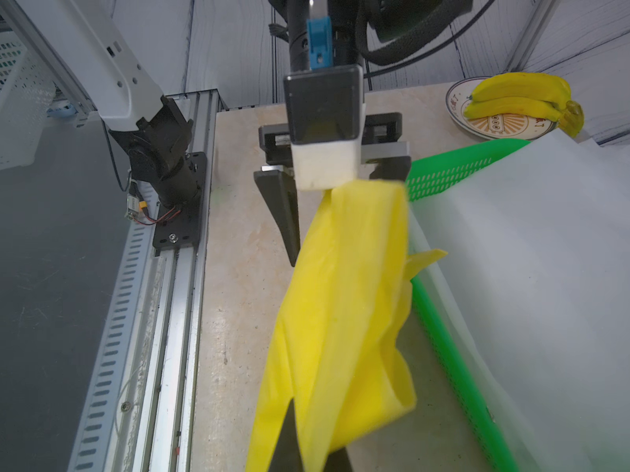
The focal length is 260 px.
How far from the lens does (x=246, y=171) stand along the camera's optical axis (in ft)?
1.605

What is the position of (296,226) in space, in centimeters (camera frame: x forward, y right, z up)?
(21.1, -1.5, 0.6)

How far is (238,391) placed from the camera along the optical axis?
0.303m

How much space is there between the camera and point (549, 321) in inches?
10.68

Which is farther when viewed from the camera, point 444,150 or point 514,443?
point 444,150

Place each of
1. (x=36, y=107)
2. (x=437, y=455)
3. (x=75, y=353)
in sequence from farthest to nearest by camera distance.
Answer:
(x=36, y=107) → (x=75, y=353) → (x=437, y=455)

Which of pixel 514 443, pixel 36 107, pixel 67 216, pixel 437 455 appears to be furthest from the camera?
pixel 36 107

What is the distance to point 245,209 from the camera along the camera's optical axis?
1.458 ft

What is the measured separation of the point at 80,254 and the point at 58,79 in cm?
35.3

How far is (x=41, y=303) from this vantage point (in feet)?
1.204

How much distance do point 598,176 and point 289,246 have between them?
1.157 ft

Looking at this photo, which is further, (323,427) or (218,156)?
(218,156)

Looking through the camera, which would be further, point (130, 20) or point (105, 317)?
point (130, 20)

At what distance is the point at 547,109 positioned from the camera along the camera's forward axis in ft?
1.654

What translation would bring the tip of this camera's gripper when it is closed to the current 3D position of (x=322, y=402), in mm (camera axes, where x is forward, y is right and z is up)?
(-24, 3, 14)

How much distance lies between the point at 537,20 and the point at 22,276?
1047 mm

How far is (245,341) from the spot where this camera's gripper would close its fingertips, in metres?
0.265

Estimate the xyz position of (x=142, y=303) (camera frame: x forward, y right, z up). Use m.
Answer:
(0.361, -0.242, -0.089)

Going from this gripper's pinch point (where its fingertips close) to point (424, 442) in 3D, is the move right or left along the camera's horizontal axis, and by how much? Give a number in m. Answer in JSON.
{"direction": "right", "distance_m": 0.117}

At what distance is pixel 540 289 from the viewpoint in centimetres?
28.3

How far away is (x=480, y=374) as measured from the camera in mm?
225

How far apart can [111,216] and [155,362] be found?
0.860 ft

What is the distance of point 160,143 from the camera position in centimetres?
34.7

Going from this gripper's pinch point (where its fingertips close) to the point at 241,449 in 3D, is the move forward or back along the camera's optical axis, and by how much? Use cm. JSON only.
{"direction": "forward", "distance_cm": 18.0}

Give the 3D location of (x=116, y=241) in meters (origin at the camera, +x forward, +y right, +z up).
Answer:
(0.419, -0.319, -0.009)

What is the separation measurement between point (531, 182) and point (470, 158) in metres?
0.071

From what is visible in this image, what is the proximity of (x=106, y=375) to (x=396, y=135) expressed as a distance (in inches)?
16.04
